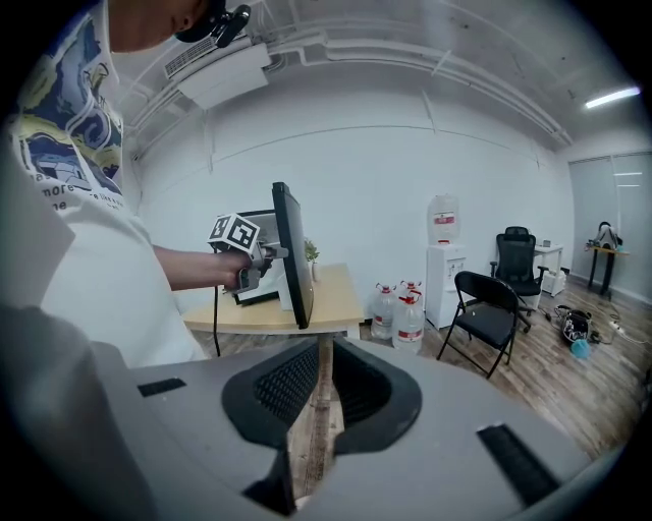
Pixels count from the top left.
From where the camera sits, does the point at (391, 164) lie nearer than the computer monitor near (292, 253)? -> No.
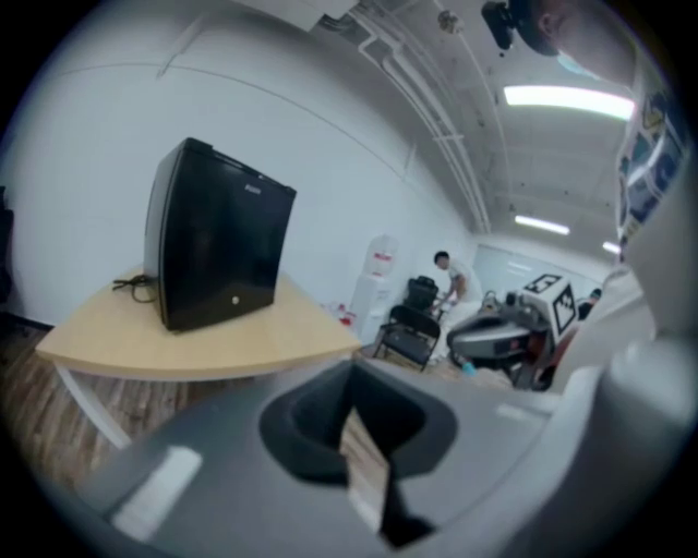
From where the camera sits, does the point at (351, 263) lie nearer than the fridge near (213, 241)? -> No.
